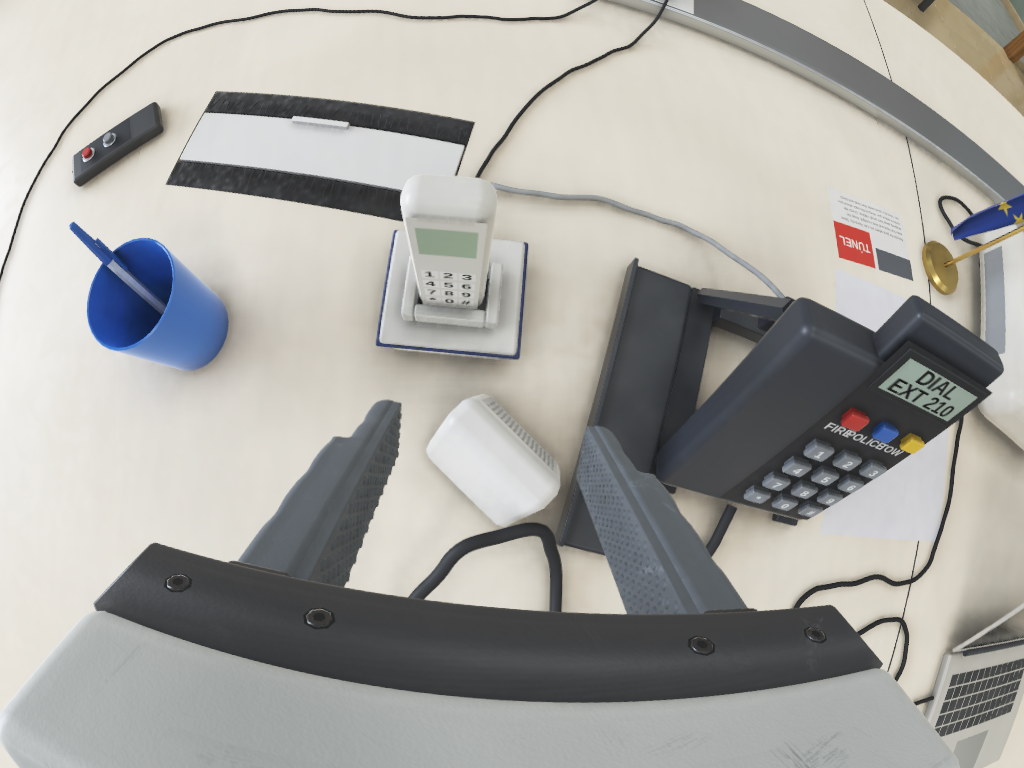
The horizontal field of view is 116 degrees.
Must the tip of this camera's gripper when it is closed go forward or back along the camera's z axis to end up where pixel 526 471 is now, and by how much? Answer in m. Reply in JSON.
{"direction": "forward", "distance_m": 0.107}

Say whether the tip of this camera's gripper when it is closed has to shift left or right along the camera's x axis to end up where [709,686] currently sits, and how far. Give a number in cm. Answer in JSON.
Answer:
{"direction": "right", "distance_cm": 3.7}

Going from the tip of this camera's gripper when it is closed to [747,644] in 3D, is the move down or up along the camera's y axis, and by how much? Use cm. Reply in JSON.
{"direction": "down", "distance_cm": 1.9}

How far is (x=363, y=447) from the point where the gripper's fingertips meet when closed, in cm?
6.8

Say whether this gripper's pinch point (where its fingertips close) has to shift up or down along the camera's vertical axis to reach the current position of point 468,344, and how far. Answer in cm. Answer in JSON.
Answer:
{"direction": "up", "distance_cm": 5.2}

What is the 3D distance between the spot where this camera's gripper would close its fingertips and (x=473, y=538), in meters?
0.134

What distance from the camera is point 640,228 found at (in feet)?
1.393

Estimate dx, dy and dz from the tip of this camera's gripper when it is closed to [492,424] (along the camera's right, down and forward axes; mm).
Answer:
(-4, 2, 111)

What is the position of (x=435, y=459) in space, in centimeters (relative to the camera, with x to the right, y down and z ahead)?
(-5.6, 5.5, 36.2)

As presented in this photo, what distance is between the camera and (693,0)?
46.9 centimetres

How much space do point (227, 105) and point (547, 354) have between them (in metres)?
0.413

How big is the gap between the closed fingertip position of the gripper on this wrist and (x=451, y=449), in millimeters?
131

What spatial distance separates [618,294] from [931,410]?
0.855ft

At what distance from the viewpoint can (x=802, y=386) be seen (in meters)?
0.253

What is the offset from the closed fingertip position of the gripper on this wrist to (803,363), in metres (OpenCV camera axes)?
(0.165, -0.035, 0.033)

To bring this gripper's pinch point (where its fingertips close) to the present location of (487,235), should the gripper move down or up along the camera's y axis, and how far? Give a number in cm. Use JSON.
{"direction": "up", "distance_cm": 9.7}

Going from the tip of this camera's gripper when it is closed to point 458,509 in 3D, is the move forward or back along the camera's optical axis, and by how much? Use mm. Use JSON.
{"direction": "forward", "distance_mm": 164}

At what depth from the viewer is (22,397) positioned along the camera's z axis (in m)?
0.338

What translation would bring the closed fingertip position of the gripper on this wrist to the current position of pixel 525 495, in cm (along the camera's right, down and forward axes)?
(1.7, 4.7, 10.6)

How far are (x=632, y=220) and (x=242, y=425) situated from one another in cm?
37.3
